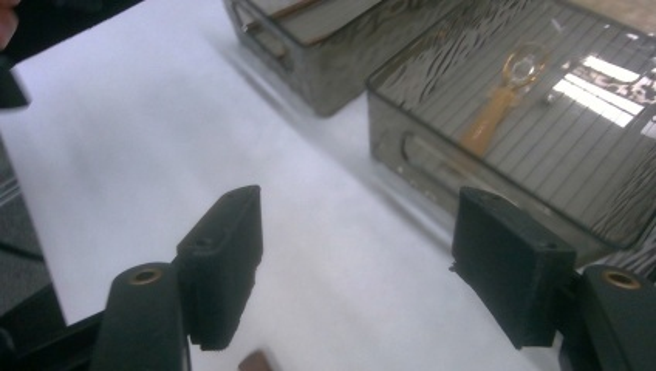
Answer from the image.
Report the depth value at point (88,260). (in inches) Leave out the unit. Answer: 10.0
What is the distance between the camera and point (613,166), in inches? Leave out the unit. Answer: 9.3
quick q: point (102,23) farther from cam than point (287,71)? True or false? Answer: True
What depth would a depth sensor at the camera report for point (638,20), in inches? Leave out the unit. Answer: 11.4
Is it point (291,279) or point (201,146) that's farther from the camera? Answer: point (201,146)
